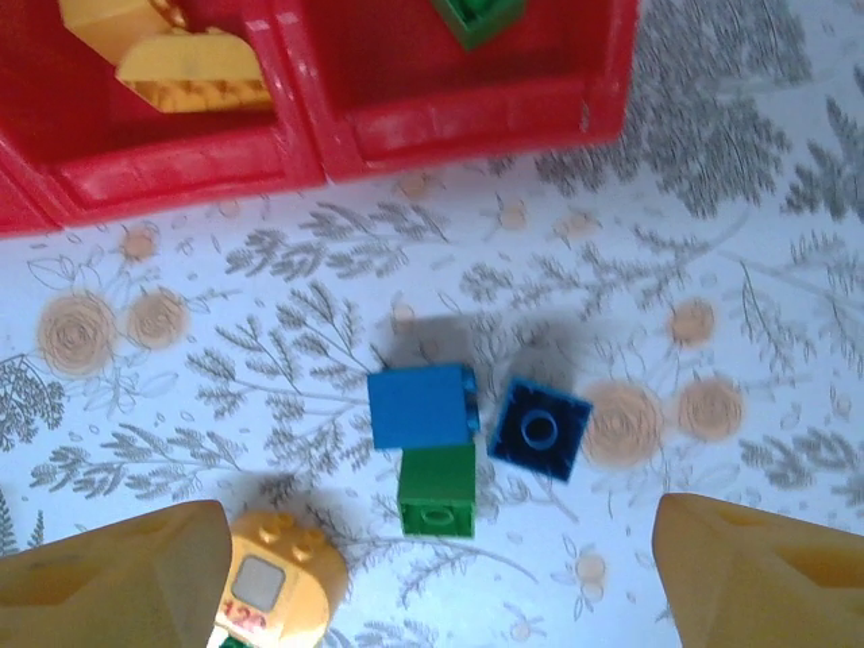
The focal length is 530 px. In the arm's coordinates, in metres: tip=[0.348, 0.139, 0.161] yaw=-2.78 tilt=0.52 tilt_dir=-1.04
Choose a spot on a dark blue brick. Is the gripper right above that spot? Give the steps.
Dark blue brick: pixel (539, 429)
Going straight down, the gripper lands at: (466, 434)
Offset right in the image ≈ 0.028 m
Offset up in the image ≈ 0.002 m
Image right, in the arm's axes = (cos(yaw), sin(yaw)) = (cos(-2.78), sin(-2.78)) = (-0.935, -0.354)
Image up, in the arm's axes = (-sin(yaw), cos(yaw)) = (0.354, -0.935)
Move = offset right * image right + offset up * image up = 0.028 * (-0.935, -0.354) + 0.002 * (0.354, -0.935) = (-0.025, -0.012) m
New position = tip + move = (0.348, 0.139) + (-0.025, -0.012) = (0.323, 0.127) m
Distance to move = sqrt((-0.025)^2 + (-0.012)^2) = 0.028 m
Lined up (within 0.02 m)? 0.028 >= 0.02, so no
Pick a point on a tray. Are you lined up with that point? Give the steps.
Tray: pixel (446, 114)
Going straight down, the gripper lands at: (466, 434)
Offset right in the image ≈ -0.006 m
Offset up in the image ≈ 0.124 m
Image right, in the arm's axes = (cos(yaw), sin(yaw)) = (cos(-2.78), sin(-2.78)) = (-0.935, -0.354)
Image up, in the arm's axes = (-sin(yaw), cos(yaw)) = (0.354, -0.935)
Move = offset right * image right + offset up * image up = -0.006 * (-0.935, -0.354) + 0.124 * (0.354, -0.935) = (0.050, -0.114) m
New position = tip + move = (0.348, 0.139) + (0.050, -0.114) = (0.398, 0.025) m
Distance to move = sqrt(0.050^2 + (-0.114)^2) = 0.124 m
Lined up (within 0.02 m)? 0.124 >= 0.02, so no
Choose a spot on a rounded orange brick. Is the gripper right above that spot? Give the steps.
Rounded orange brick: pixel (278, 582)
Going straight down, the gripper lands at: (466, 434)
Offset right in the image ≈ -0.077 m
Offset up in the image ≈ -0.060 m
Image right, in the arm's axes = (cos(yaw), sin(yaw)) = (cos(-2.78), sin(-2.78)) = (-0.935, -0.354)
Image up, in the arm's axes = (-sin(yaw), cos(yaw)) = (0.354, -0.935)
Move = offset right * image right + offset up * image up = -0.077 * (-0.935, -0.354) + (-0.060) * (0.354, -0.935) = (0.051, 0.083) m
New position = tip + move = (0.348, 0.139) + (0.051, 0.083) = (0.399, 0.222) m
Distance to move = sqrt(0.051^2 + 0.083^2) = 0.097 m
Lined up (within 0.02 m)? 0.097 >= 0.02, so no
